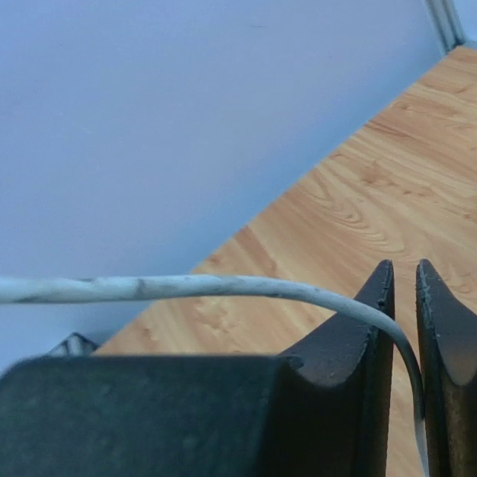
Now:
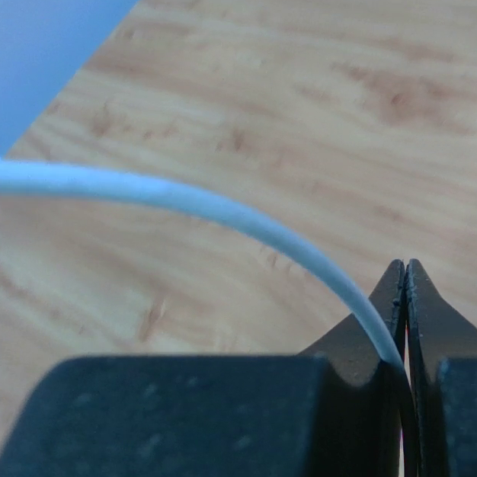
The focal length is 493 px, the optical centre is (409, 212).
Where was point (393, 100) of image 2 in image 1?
out of view
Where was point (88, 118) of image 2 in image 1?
[361, 168]
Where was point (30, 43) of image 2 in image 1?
[333, 103]
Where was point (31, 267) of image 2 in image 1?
[299, 276]
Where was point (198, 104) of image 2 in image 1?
[453, 176]
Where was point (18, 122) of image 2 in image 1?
[308, 160]
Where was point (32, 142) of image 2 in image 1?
[316, 178]
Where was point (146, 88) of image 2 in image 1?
[412, 153]
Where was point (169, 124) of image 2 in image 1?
[426, 188]
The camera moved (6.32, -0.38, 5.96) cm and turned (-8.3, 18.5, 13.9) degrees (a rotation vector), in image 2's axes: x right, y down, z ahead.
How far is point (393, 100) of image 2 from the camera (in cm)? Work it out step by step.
Same point in image 1: out of view, so can't triangulate
Depth by eye ~ 45.0 cm
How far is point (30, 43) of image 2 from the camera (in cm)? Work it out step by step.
Same point in image 1: (333, 103)
Lens distortion: too large to triangulate
Depth by eye ~ 57.8 cm
